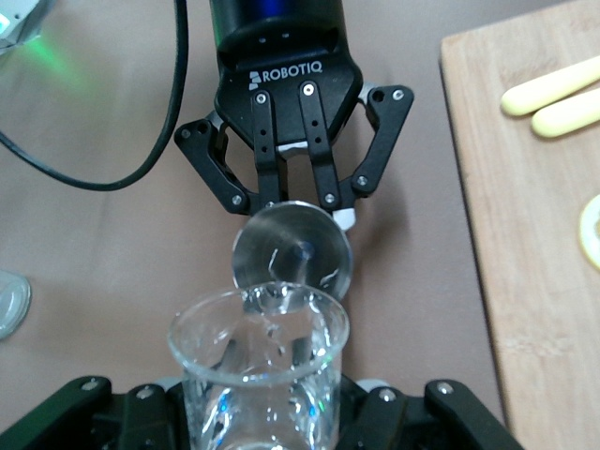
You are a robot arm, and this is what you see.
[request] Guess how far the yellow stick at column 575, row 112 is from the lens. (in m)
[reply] 0.222
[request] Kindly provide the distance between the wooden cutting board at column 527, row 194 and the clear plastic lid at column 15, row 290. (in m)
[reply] 0.477
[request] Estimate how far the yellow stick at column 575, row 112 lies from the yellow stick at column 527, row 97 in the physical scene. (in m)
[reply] 0.029
